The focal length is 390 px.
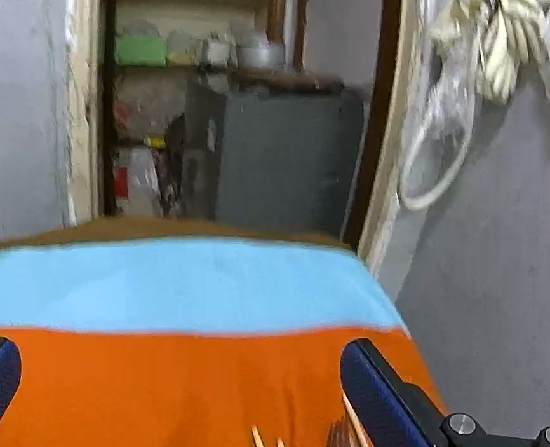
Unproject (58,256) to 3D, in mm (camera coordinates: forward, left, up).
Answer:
(399, 247, -39)

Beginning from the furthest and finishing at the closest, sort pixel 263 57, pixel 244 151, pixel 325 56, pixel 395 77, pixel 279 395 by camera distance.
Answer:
pixel 325 56 > pixel 263 57 > pixel 244 151 > pixel 395 77 > pixel 279 395

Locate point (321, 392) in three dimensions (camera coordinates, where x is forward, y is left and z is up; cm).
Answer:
(31.9, -4.6, -14.5)

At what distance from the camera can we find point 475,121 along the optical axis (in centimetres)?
77.6

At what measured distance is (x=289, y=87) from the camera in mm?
1189

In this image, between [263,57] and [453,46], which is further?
[263,57]

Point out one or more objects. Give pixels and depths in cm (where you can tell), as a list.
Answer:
- grey wall [528,158]
- doorway [239,9]: 186.0 cm
- striped cloth [162,391]: 28.1 cm

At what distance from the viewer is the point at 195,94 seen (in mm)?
1370

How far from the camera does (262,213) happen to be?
127.0 centimetres

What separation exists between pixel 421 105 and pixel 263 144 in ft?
1.627

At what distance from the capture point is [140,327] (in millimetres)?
335

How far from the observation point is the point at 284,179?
1.245m

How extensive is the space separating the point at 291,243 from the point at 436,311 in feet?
1.960

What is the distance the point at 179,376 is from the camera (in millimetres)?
299

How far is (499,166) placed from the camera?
29.00 inches

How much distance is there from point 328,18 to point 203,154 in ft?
2.668

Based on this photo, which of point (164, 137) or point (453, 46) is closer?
point (453, 46)

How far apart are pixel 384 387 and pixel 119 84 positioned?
1987mm
